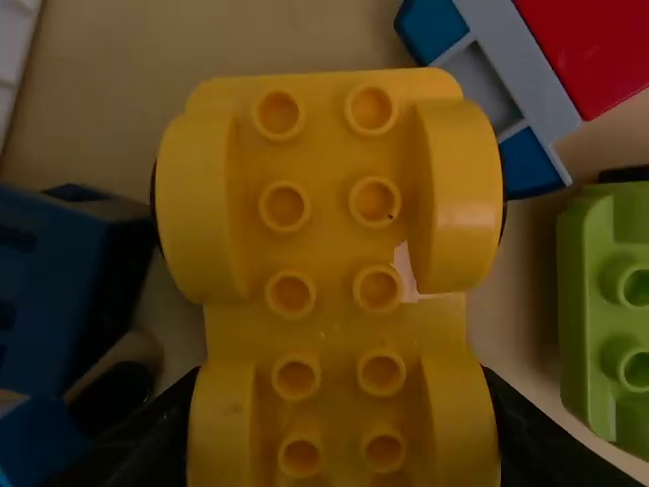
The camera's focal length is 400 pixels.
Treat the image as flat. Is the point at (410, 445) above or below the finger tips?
below

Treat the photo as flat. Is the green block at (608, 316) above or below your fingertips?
above

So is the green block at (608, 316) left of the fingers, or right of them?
right

